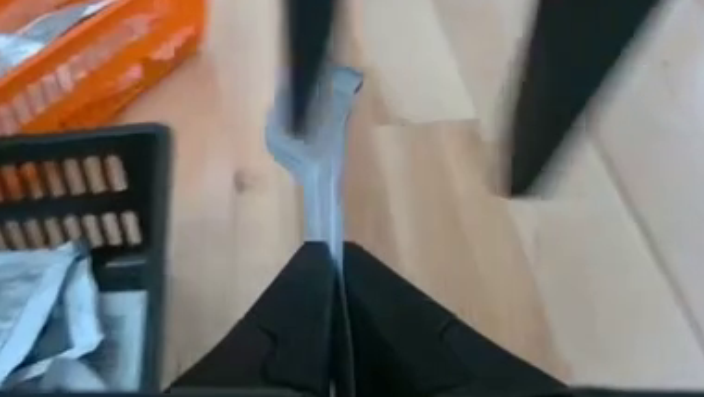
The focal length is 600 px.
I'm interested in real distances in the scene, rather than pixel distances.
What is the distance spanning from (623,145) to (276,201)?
146 mm

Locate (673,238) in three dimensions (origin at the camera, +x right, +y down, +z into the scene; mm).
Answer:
(116, 14, 234)

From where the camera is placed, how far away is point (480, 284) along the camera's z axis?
219mm

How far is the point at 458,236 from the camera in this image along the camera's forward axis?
0.760 feet

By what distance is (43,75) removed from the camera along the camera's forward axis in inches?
8.28

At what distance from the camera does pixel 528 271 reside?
22.3cm

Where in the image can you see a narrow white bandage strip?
(315, 153)

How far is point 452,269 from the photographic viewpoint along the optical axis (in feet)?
0.730

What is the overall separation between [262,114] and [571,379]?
6.38 inches

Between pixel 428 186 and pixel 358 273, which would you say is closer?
pixel 358 273

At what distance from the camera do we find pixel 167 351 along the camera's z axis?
19.8 centimetres

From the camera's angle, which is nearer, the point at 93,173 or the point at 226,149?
the point at 93,173

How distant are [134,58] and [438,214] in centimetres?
14.7

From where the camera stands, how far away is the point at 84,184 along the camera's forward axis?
0.193 meters

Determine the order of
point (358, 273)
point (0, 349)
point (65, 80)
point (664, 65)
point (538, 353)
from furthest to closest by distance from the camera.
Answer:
point (664, 65) > point (65, 80) > point (538, 353) > point (0, 349) > point (358, 273)

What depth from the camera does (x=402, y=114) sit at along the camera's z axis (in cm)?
27.4

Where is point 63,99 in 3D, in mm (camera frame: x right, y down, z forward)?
(-116, -40, 228)

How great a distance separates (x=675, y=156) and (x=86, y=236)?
0.235 m
